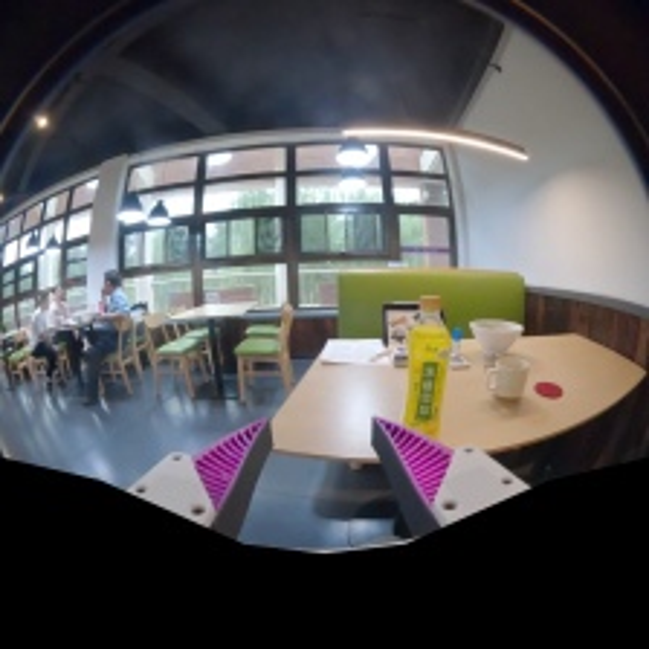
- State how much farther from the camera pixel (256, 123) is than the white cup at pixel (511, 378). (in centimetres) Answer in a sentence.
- The depth offset of pixel (256, 123) relative to the white cup at pixel (511, 378) is 198 cm.
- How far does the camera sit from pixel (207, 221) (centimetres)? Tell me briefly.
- The image puts pixel (207, 221) at a depth of 297 cm.
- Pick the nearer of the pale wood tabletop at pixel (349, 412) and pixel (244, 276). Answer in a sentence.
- Of pixel (244, 276) and the pale wood tabletop at pixel (349, 412), the one nearer the lens is the pale wood tabletop at pixel (349, 412).
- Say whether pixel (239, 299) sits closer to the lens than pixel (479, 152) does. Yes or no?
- no
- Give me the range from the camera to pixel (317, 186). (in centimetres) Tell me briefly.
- The camera depth at pixel (317, 186) is 299 cm.
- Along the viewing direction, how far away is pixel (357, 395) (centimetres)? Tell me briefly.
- Pixel (357, 395) sits 55 cm from the camera.
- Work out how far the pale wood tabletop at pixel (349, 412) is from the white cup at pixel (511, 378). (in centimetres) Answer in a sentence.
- The white cup at pixel (511, 378) lies at a distance from the pale wood tabletop at pixel (349, 412) of about 35 cm.
